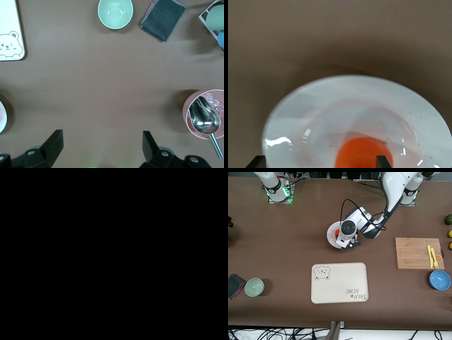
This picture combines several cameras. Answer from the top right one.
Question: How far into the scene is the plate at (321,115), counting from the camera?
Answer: Close to 22.2 centimetres.

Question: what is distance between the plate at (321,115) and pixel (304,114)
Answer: It's about 2.1 centimetres.

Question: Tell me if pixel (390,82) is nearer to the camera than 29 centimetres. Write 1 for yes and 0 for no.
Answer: 1

